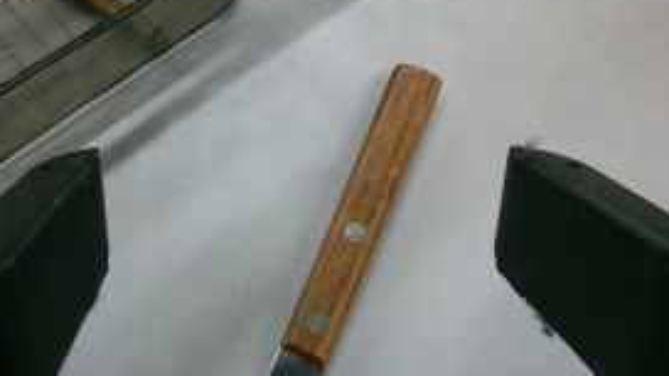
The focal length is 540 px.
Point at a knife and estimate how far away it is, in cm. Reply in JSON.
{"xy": [414, 84], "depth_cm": 17.3}
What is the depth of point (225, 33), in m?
0.197
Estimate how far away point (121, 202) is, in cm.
16.7
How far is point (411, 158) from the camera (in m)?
0.166
